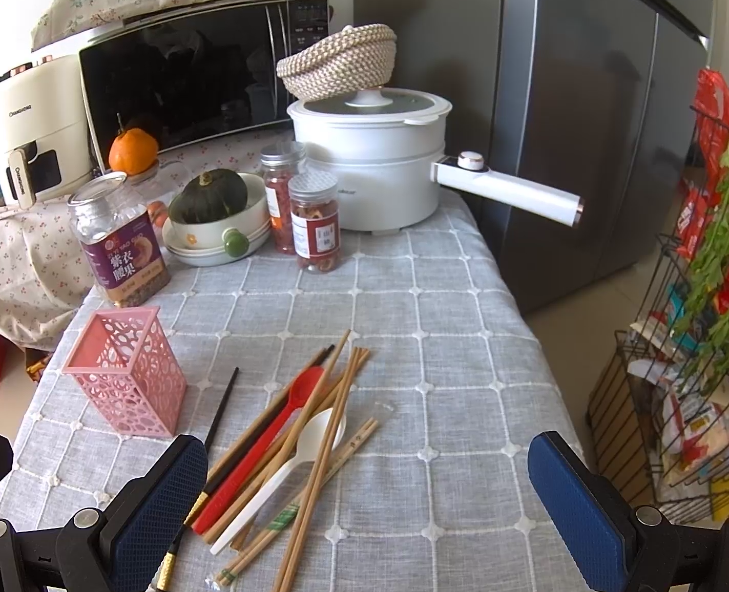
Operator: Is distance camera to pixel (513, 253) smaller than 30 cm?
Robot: no
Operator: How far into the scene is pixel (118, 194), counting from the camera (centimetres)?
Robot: 37.2 cm
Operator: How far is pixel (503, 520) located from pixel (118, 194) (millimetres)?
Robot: 517 mm
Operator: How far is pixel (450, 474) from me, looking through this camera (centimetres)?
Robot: 27.6 cm
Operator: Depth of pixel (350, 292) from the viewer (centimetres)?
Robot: 45.6 cm
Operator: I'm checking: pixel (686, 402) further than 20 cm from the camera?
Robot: yes
